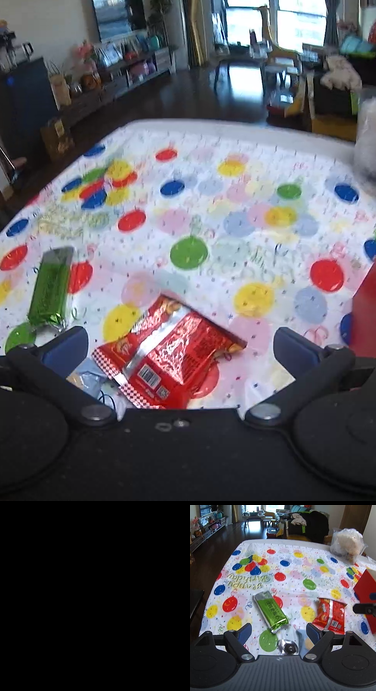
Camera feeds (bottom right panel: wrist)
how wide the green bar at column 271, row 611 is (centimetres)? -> 5 centimetres
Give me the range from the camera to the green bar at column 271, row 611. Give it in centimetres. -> 26 centimetres
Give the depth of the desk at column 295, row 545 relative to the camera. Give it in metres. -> 0.55 metres
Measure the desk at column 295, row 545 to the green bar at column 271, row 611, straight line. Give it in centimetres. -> 45 centimetres
